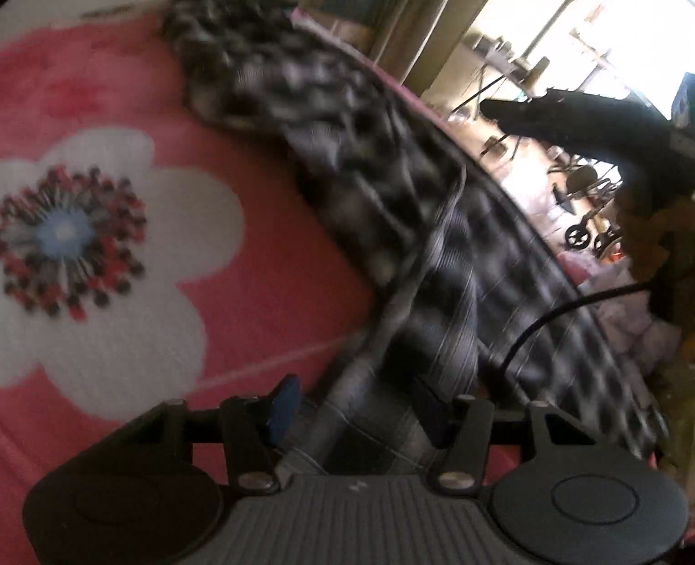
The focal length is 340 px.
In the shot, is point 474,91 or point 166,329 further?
point 474,91

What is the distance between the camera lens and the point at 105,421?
127mm

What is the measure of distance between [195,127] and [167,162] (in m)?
0.057

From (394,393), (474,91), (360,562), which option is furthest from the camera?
(474,91)

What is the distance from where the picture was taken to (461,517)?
0.046 meters

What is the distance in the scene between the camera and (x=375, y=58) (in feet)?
4.821

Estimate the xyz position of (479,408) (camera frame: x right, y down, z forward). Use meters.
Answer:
(0.038, 0.036, 0.088)

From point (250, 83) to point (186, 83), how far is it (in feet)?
0.263

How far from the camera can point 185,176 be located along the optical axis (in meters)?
0.229

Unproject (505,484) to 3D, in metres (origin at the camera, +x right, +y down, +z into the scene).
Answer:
(0.031, 0.040, 0.054)

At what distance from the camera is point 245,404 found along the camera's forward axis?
9.4 centimetres

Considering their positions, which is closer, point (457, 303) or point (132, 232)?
point (132, 232)

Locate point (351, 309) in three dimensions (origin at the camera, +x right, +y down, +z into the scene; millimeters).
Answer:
(3, 18, 224)

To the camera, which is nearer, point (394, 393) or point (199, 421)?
point (199, 421)

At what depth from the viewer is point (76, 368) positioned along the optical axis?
13.2 centimetres

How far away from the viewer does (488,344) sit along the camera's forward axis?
24.4 centimetres

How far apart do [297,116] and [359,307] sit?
0.626 ft

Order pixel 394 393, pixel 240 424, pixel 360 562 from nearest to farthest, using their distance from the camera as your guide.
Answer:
pixel 360 562 → pixel 240 424 → pixel 394 393

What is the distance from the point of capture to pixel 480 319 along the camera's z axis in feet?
0.833

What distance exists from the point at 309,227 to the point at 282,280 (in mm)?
53

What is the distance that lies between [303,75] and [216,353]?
1.102ft

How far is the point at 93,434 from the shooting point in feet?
0.394

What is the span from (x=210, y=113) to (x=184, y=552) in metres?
0.331
